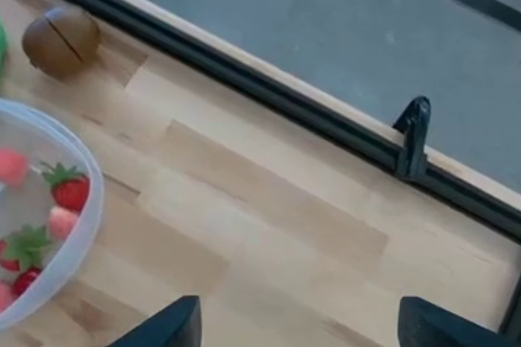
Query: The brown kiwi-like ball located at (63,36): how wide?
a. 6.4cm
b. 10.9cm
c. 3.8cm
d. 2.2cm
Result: a. 6.4cm
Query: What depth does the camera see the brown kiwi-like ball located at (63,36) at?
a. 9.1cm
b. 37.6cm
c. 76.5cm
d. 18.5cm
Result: b. 37.6cm
